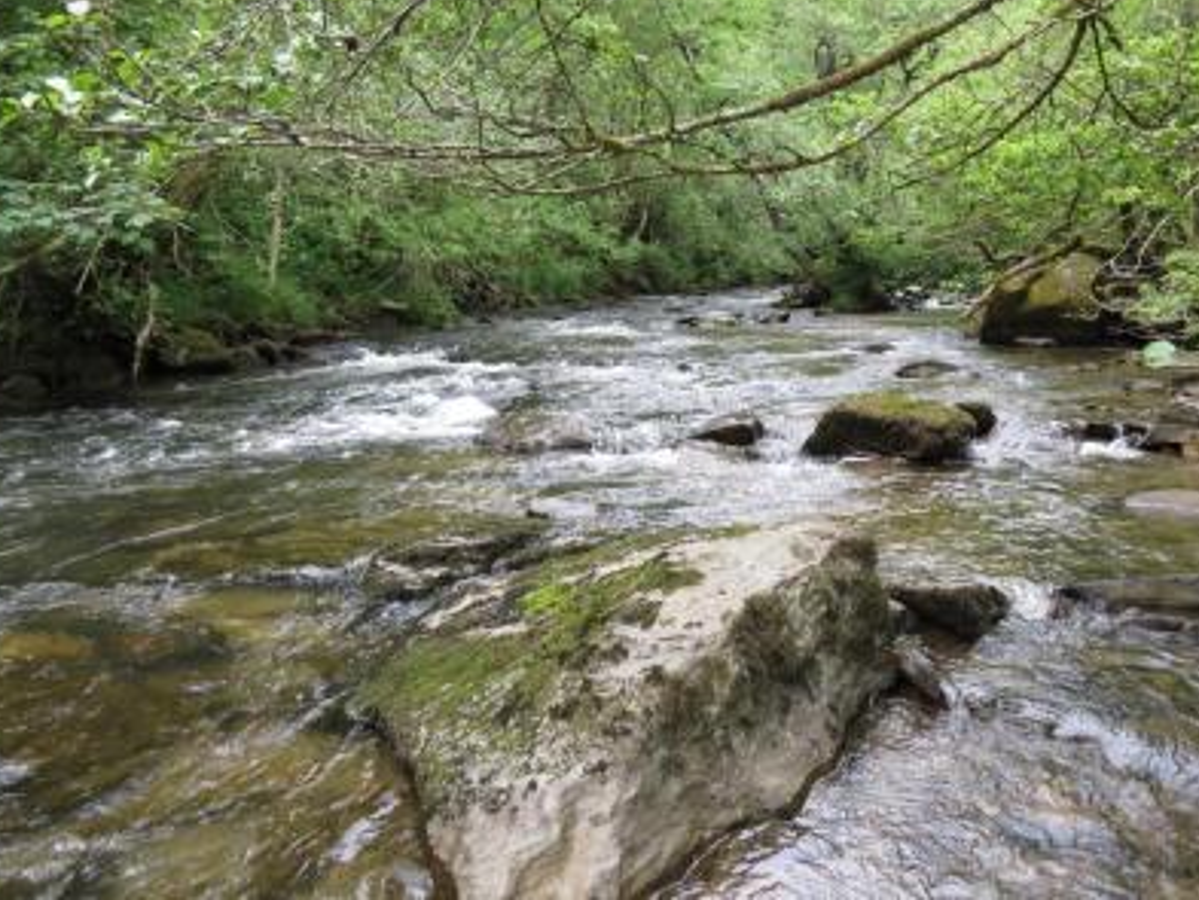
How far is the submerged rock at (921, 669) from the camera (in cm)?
431.6
